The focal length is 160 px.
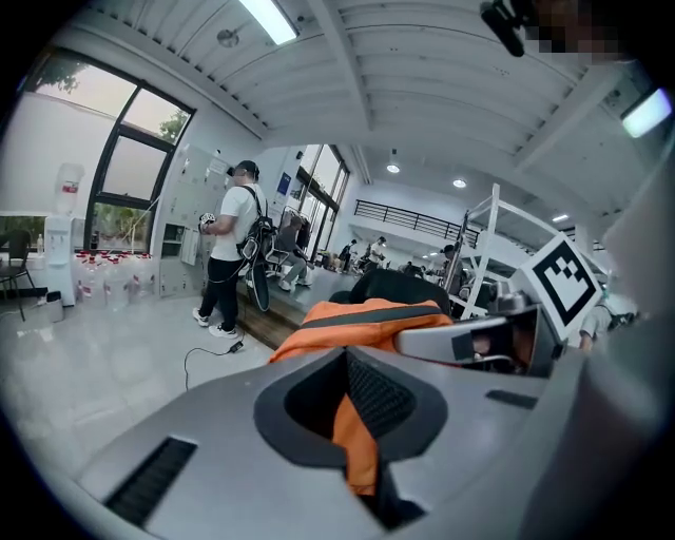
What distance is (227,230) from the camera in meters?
1.052

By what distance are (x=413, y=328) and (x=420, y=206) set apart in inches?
266.76

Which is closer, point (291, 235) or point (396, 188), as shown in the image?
point (291, 235)

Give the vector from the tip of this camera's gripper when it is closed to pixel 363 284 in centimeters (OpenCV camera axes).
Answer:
(7.3, 0.9, 46.3)

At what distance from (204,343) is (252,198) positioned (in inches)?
54.86

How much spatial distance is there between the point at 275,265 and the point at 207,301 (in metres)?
1.924

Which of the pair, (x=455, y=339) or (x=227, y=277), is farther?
(x=227, y=277)

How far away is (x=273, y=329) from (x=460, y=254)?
2.225 m

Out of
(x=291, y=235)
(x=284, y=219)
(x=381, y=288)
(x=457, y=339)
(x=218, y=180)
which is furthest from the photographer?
(x=284, y=219)

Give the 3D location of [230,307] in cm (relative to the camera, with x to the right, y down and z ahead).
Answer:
(-107.4, 39.1, 134.0)

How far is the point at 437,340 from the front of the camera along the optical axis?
0.405 feet

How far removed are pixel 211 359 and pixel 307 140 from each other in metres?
3.060

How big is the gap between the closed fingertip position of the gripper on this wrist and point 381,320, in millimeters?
52

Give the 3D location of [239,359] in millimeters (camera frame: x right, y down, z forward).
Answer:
(-905, 825, 1168)

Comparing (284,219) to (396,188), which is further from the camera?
(396,188)

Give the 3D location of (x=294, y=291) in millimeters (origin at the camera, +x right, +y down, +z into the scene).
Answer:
(-777, 410, 2598)

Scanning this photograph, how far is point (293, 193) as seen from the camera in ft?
13.705

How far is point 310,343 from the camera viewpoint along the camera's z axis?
0.142m

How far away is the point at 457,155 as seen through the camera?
1428 mm

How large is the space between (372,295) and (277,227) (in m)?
3.601

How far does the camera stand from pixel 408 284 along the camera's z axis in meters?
0.555

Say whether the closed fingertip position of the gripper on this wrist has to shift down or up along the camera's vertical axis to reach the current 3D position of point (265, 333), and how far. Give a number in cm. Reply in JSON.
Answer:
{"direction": "down", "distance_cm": 65.7}

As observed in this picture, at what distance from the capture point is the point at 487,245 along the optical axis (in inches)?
37.42

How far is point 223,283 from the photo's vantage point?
1232 millimetres

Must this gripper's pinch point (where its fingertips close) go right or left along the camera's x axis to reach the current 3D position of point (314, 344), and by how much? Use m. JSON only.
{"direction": "left", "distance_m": 0.033}

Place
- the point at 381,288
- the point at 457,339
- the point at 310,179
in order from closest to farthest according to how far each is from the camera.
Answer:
the point at 457,339 → the point at 381,288 → the point at 310,179

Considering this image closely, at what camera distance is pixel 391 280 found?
0.577 metres
